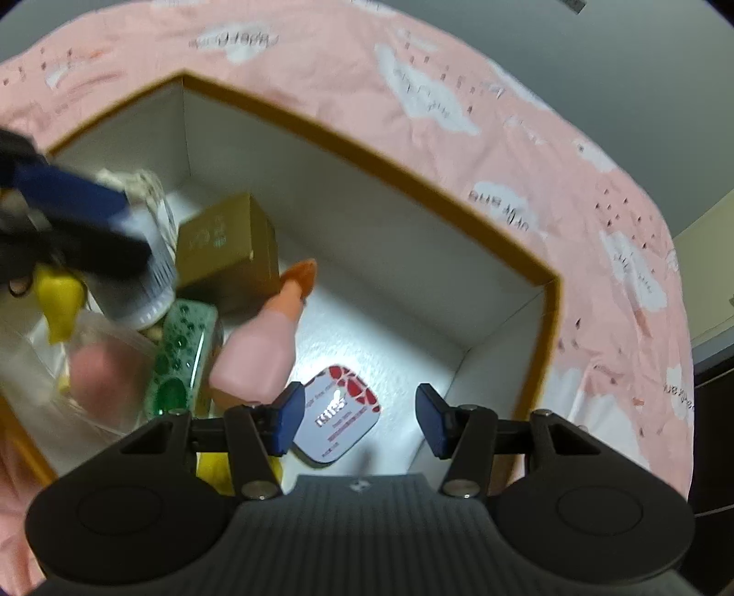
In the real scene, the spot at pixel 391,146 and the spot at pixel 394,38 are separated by 385 millimeters, point to point.
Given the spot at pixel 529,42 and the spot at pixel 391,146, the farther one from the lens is the spot at pixel 529,42.
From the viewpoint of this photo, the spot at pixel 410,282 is 236 millimeters away.
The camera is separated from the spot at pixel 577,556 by 33 millimeters.
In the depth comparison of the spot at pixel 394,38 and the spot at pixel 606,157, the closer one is the spot at pixel 394,38.
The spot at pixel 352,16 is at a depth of 455 millimeters.
